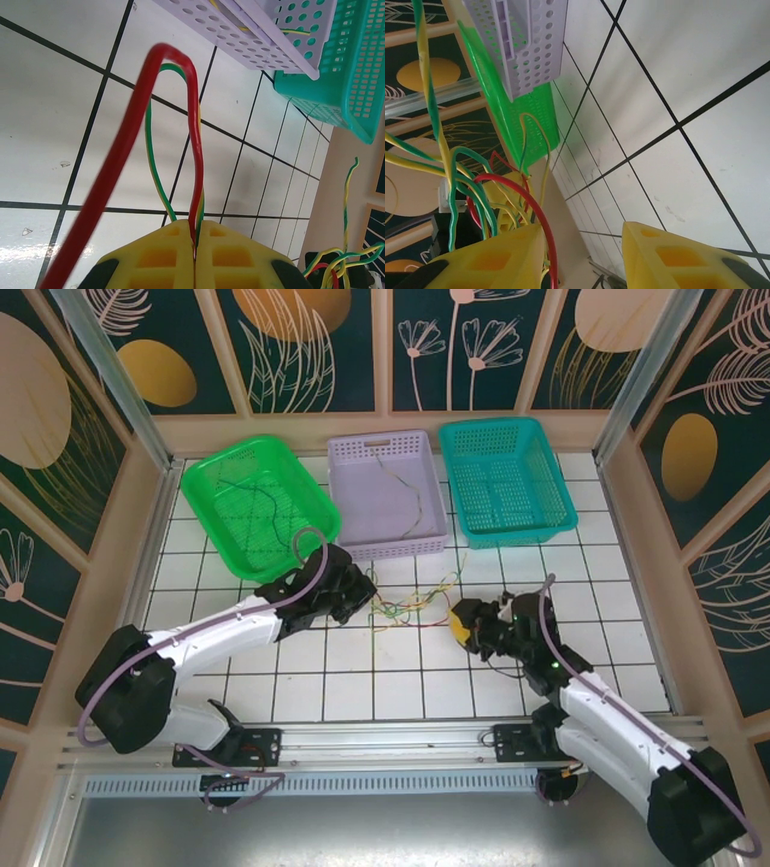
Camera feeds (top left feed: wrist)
Q: what depth is the point at (254, 54) at
Give it in cm.
A: 23.6 centimeters
Q: I'd like the distance from the camera to the point at (119, 275). Give it in cm.
A: 5.8 centimeters
Q: Estimate the true distance between the point at (375, 213) and the point at (100, 32). Give it in cm.
A: 68.2 centimeters
